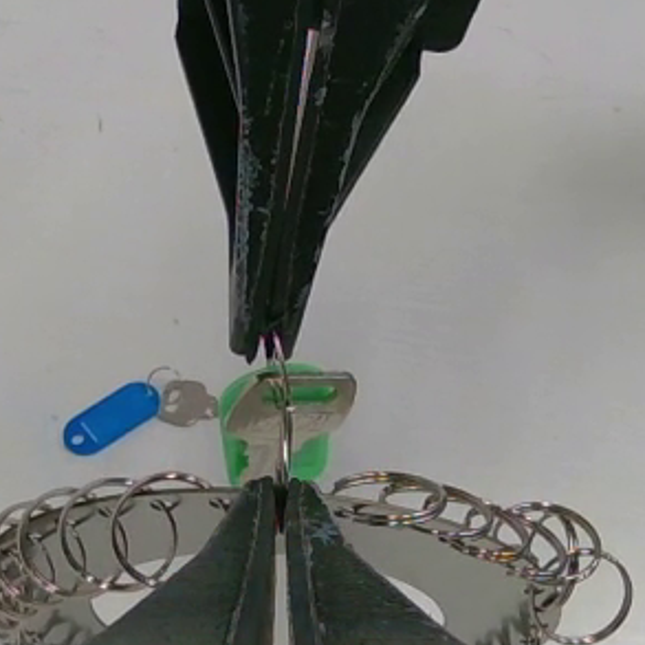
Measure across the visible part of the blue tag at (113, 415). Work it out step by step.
Real span ≈ 4.8 cm
Endpoints: (67, 445), (157, 389)
Apparent span = √((157 - 67)² + (445 - 389)²) = 106 px
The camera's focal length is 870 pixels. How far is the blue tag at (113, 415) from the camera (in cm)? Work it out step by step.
Depth = focal length · real span / apparent span = 870 · 4.8 / 106 = 39.4 cm
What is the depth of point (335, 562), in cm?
10.5
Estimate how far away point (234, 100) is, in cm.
16.7
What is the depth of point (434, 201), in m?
0.482
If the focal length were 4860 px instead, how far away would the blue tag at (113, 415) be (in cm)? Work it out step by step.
Depth = focal length · real span / apparent span = 4860 · 4.8 / 106 = 220.1 cm
